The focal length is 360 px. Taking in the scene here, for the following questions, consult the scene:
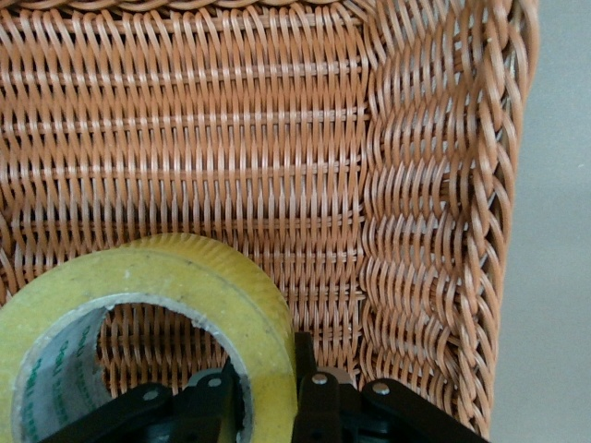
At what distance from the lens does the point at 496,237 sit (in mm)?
117

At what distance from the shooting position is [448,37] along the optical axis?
0.414ft

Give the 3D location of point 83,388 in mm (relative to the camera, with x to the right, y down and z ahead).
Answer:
(-88, 68, 145)

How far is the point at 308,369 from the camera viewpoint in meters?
0.13

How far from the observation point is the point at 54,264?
0.570ft

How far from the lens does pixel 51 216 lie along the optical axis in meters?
0.17

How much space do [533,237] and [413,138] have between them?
0.10 metres

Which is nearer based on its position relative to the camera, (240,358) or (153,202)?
(240,358)

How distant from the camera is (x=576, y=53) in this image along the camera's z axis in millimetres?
175

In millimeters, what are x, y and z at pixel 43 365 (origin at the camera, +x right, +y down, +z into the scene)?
(-83, 47, 116)

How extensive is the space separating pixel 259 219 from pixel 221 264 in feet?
0.17

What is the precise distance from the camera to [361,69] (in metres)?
0.17

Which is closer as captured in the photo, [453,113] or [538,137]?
[453,113]

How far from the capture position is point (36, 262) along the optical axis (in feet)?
0.56

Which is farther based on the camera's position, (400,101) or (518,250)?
(518,250)

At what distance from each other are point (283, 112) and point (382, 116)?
0.04 meters

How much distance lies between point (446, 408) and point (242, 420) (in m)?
0.08

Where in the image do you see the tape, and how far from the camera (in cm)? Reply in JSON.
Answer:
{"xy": [185, 277], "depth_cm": 11.1}
